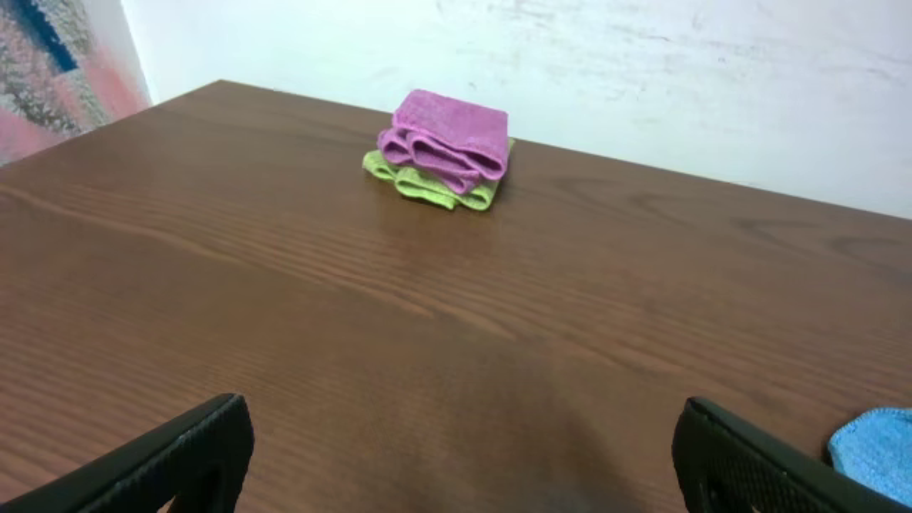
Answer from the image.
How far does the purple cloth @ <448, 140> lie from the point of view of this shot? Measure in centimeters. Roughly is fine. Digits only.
42

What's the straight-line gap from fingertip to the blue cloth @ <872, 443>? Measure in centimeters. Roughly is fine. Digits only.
33

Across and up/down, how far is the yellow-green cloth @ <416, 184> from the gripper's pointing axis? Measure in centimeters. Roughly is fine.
left by 4; down by 6

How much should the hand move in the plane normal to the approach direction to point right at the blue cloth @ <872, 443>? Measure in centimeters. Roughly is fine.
right by 26; down by 16

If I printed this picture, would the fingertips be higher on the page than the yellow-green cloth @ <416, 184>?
no

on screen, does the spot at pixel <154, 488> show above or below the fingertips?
below

